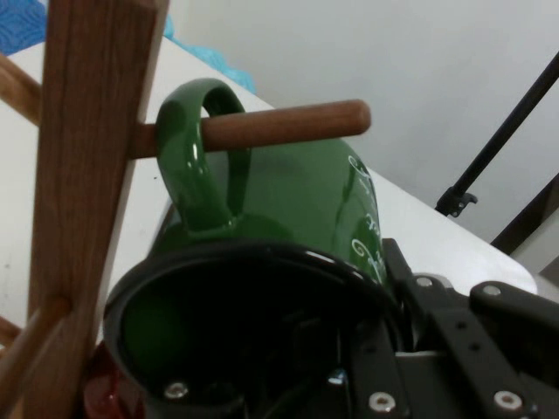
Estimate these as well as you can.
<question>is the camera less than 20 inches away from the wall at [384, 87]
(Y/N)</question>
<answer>N</answer>
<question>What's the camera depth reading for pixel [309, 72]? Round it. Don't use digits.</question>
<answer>thirty-six inches</answer>
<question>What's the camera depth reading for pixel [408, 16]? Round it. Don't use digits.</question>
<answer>thirty-one inches</answer>
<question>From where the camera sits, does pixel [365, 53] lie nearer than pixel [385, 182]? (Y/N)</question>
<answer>N</answer>
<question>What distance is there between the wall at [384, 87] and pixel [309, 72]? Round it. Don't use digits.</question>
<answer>five inches</answer>
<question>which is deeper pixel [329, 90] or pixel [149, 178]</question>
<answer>pixel [329, 90]</answer>
